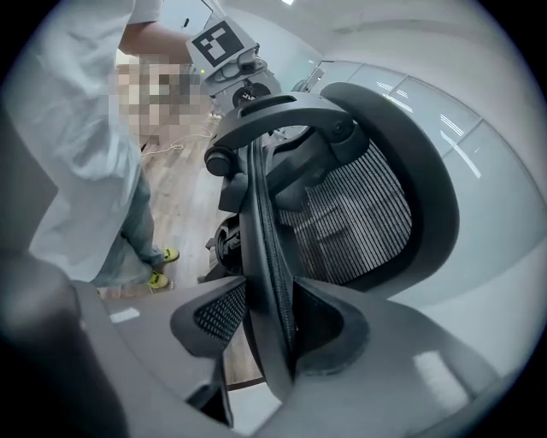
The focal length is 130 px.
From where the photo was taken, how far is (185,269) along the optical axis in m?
0.97

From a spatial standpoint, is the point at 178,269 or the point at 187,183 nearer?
the point at 178,269

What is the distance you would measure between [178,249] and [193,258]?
16.8cm

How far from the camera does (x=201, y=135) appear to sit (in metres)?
1.85

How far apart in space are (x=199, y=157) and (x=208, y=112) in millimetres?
1752

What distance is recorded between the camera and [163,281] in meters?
0.81

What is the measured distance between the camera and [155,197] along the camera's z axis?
110.0 cm

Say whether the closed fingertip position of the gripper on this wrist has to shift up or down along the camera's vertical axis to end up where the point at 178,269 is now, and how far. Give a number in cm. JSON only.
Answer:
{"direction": "down", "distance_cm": 41.2}

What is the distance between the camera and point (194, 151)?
1.63 meters

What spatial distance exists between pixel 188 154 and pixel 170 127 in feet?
2.84

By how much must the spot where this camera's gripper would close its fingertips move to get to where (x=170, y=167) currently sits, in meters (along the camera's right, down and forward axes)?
(-1.281, -0.676, 1.227)

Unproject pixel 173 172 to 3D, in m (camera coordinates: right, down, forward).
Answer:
(-1.222, -0.543, 1.322)

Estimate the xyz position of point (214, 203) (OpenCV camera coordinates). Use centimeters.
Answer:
(-66.7, -15.5, 142.7)

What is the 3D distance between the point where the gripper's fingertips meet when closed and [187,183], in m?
1.67

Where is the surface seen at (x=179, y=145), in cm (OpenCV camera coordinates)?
(-138.7, -105.0, 154.1)

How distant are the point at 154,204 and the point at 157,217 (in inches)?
6.78

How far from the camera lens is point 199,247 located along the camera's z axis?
3.669 feet

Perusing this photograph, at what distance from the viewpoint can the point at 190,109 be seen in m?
2.08

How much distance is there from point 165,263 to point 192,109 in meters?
3.20

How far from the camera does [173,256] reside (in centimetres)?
90.6

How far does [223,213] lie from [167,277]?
33.38 inches

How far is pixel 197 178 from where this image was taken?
1.46 metres
